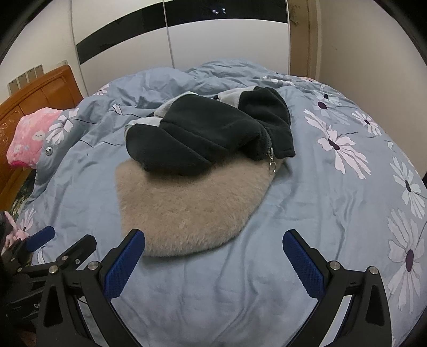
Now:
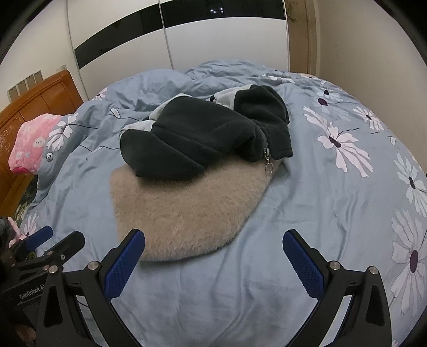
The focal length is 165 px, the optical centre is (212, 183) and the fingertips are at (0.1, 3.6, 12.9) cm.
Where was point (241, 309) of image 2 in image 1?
[245, 304]
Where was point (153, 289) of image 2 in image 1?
[156, 284]
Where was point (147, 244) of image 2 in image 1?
[153, 238]
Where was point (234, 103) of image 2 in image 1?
[239, 103]
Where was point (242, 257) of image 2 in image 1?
[246, 252]
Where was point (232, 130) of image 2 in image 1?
[238, 128]
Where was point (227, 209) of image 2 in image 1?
[233, 204]
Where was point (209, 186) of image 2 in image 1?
[216, 182]
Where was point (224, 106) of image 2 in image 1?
[230, 106]
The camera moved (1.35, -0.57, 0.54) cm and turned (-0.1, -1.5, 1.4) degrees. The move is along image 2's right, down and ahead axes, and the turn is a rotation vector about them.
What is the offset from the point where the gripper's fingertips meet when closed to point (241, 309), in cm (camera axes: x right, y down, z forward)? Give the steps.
In image 1: (245, 304)
Lens distortion: too large to triangulate
Depth by eye: about 15.3 cm
Right of the camera: about 3.5 cm
Down from the camera: about 15.2 cm
Offset = (right, down, depth) - fingertips = (3.5, 15.2, 15.3) - (0.1, 3.6, 12.9) = (3.4, 11.6, 2.4) cm
If I closed now, would that point be between the fingertips? no
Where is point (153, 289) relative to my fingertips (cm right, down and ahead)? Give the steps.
In image 1: (156, 284)
Lens distortion: too large to triangulate
Depth by eye: about 18.5 cm
Right of the camera: about -8.4 cm
Down from the camera: about 14.9 cm
Offset = (right, down, depth) - fingertips = (-8.4, 14.9, 18.5) - (0.1, 3.6, 12.9) = (-8.5, 11.3, 5.6) cm
If I closed now, would that point be between the fingertips? no
